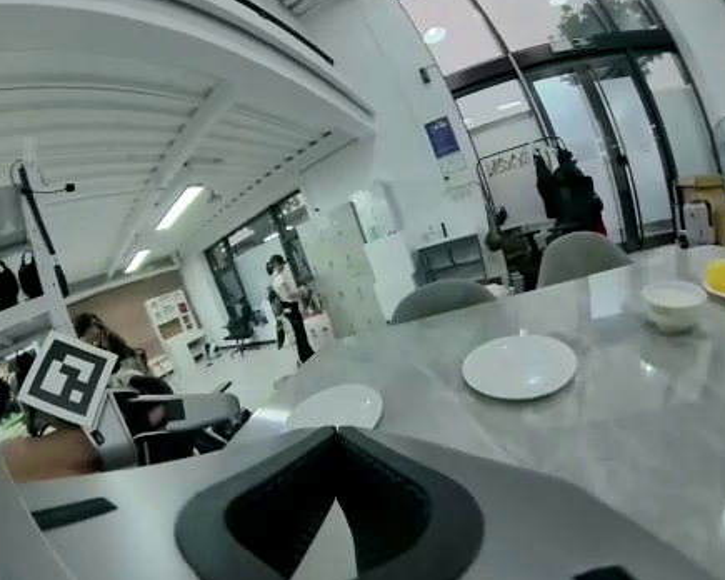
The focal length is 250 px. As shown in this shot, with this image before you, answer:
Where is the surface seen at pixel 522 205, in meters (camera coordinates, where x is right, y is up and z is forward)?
(1.905, 1.007, 2.702)

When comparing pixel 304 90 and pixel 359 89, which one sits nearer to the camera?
pixel 304 90

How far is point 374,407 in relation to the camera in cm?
32.3

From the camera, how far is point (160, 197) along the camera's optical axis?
2.684 meters

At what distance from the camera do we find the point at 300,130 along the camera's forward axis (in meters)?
2.835

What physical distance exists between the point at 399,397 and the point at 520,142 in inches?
140.16

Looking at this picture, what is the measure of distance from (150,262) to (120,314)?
44.83 inches

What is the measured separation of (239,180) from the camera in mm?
3460

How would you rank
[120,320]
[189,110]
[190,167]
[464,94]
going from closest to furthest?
[189,110]
[190,167]
[464,94]
[120,320]

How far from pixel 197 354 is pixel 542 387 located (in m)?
5.318

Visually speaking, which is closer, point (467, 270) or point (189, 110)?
point (189, 110)

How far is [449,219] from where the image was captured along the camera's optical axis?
2976 mm

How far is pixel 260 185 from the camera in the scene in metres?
3.844

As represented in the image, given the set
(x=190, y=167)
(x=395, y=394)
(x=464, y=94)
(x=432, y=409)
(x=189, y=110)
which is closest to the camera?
(x=432, y=409)

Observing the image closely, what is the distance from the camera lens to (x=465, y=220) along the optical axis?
2906mm

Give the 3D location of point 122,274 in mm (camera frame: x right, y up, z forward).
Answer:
(-4495, 367, 3557)

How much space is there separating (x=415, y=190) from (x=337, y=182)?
3.684 feet

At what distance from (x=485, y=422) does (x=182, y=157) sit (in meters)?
2.853

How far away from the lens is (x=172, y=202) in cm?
239.2

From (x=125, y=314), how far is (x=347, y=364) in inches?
205.49

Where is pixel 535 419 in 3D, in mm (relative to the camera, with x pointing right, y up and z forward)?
(185, -132, 221)

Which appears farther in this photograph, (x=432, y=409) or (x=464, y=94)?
(x=464, y=94)

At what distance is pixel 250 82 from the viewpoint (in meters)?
1.411
